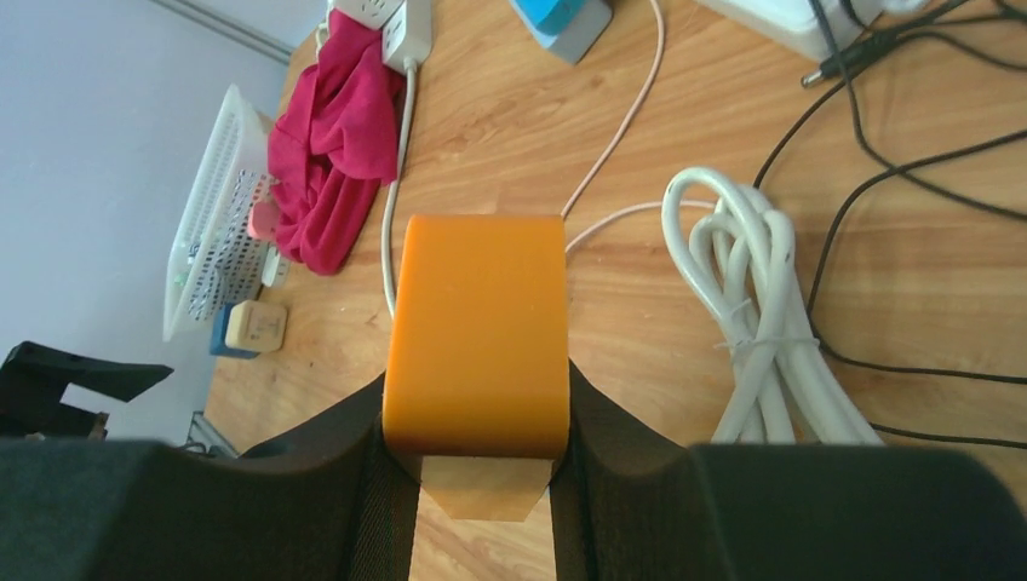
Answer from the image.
> How long is the red cloth?
240 millimeters
> Estimate, in the real 3D scene, the distance from the plug seen at <408, 27> to the red cloth seen at <333, 138>.
135 millimeters
> Camera distance of the red cloth?
502 millimeters
